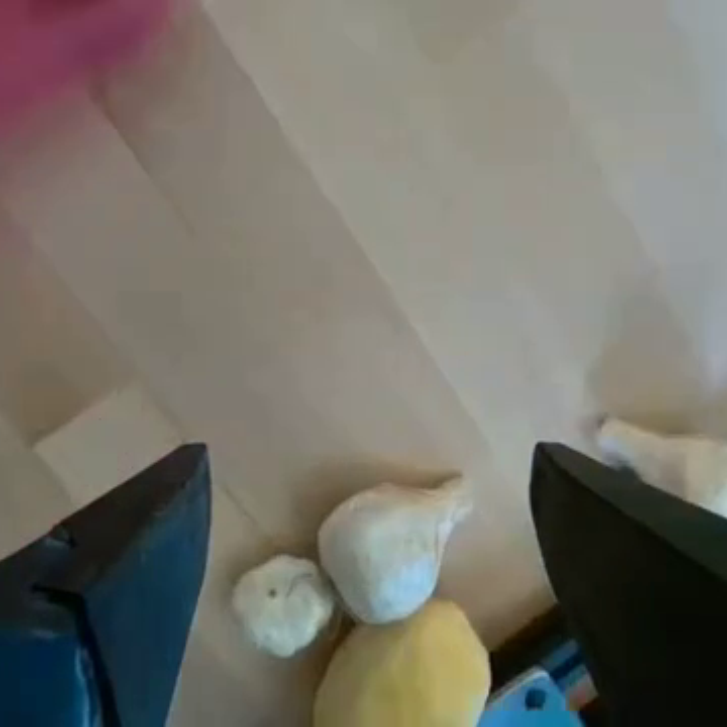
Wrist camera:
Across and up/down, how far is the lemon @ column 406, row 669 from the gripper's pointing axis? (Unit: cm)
2.4 centimetres right, then 13.0 centimetres down
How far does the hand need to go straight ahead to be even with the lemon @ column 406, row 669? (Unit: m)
0.084 metres
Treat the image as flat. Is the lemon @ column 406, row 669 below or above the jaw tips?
below
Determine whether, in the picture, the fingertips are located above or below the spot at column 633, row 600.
above
